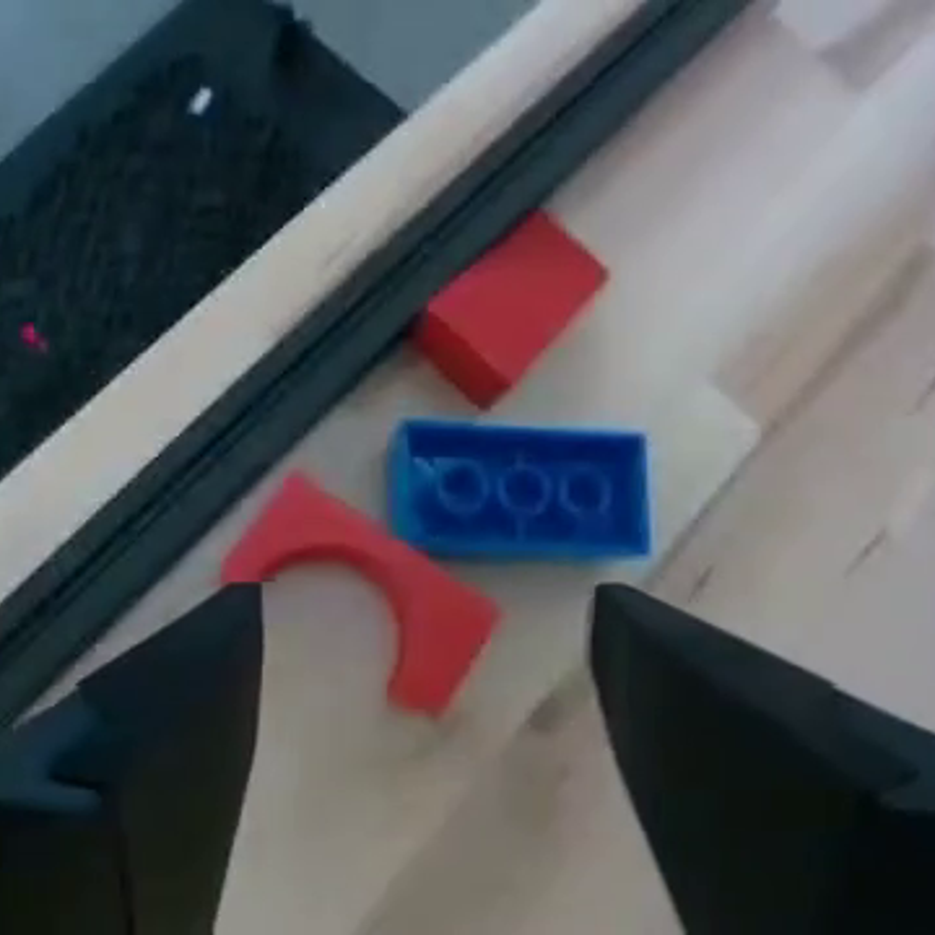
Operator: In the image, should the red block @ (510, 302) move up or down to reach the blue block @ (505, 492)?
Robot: down
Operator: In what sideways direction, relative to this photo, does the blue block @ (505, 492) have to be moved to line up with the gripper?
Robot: left
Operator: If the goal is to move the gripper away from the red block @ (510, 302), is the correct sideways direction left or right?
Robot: left
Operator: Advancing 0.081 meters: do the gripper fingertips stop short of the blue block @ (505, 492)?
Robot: Yes.
